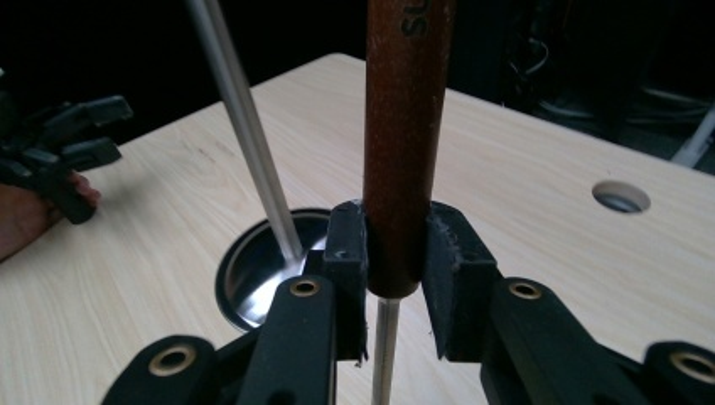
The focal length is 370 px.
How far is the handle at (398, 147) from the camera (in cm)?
8.3
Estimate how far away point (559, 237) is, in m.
0.333
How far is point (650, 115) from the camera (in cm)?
158.9
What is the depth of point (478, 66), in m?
1.407
